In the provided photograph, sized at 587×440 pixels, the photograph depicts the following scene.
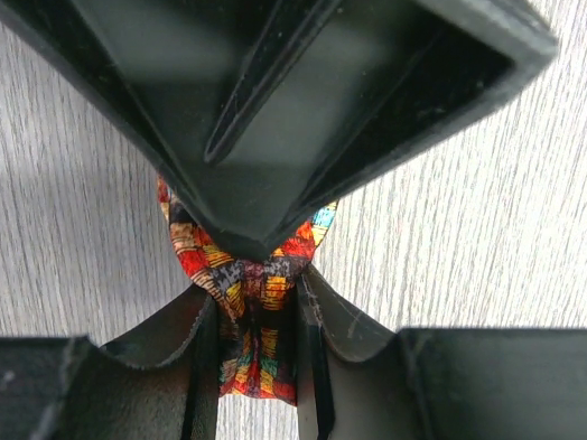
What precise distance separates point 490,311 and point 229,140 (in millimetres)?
147

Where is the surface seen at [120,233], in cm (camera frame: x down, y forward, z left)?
(0.4, 14.3, 5.7)

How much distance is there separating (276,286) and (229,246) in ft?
0.067

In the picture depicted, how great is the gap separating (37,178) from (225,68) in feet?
0.315

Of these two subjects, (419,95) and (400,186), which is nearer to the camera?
(419,95)

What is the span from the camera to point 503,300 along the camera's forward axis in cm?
17.9

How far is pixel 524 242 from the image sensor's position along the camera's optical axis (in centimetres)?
17.0

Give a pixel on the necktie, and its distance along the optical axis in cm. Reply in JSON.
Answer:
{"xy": [249, 286], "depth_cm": 11.2}

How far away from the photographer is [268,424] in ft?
0.599

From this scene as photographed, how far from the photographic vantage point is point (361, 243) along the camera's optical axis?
0.522ft

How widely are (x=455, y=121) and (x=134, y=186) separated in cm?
10.8

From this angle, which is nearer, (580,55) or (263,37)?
(263,37)

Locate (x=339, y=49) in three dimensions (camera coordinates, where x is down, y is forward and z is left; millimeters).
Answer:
(-25, 63, -7)

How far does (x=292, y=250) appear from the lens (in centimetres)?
11.7

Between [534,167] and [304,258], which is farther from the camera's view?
[534,167]

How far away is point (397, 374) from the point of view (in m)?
0.044

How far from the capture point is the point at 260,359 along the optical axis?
0.120 metres

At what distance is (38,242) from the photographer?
5.49 inches
